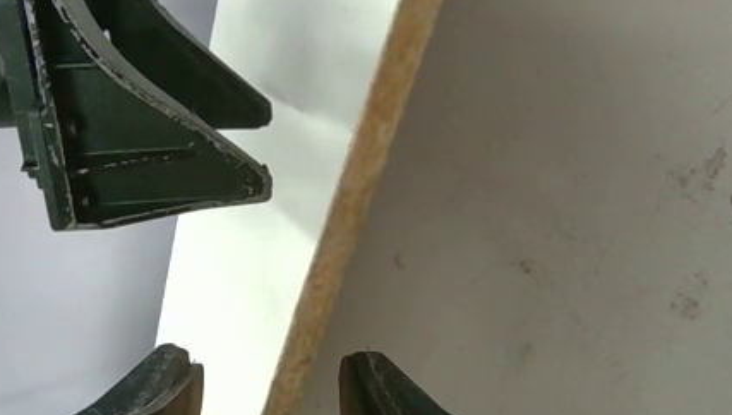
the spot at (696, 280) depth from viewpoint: 23.5 centimetres
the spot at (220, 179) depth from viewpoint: 28.7 centimetres
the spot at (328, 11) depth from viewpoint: 39.0 centimetres
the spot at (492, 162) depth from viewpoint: 29.9 centimetres
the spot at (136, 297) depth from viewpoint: 58.4 centimetres
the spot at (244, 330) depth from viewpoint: 44.3 centimetres
